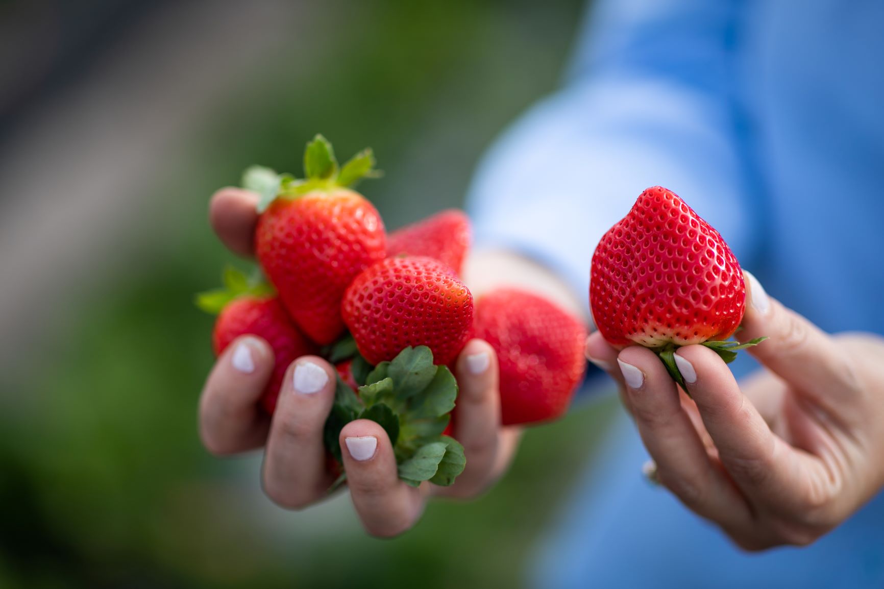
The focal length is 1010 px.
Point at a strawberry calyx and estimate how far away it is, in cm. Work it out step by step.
Location: (404, 415)
Opposite edges: (354, 374), (462, 469)
Span in pixels = sqrt((462 - 354)^2 + (469 - 374)^2) = 144 px
Physical span: about 4.0 cm
Distance from the camera = focal length * physical span / span in pixels = 1010 * 4.0 / 144 = 28.1 cm
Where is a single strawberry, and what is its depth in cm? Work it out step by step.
Location: (316, 235)
Opposite edges: (316, 340), (317, 135)
Span in pixels = sqrt((317 - 316)^2 + (340 - 135)^2) = 205 px
Physical span: about 6.1 cm
Distance from the camera = focal length * physical span / span in pixels = 1010 * 6.1 / 205 = 30.1 cm
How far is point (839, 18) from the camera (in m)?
0.365
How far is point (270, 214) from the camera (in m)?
0.305
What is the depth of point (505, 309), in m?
0.319
